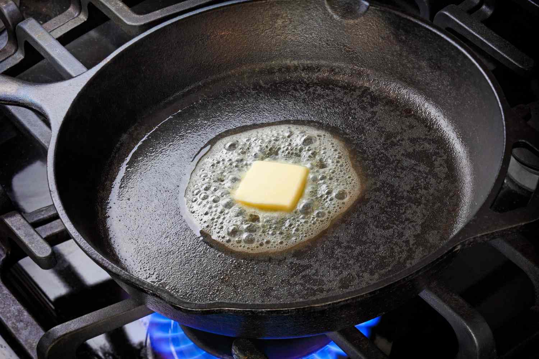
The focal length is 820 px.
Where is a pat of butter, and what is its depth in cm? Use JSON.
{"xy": [272, 185], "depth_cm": 51.5}
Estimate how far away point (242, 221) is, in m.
0.509
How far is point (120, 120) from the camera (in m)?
0.568
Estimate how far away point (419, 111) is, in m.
0.574
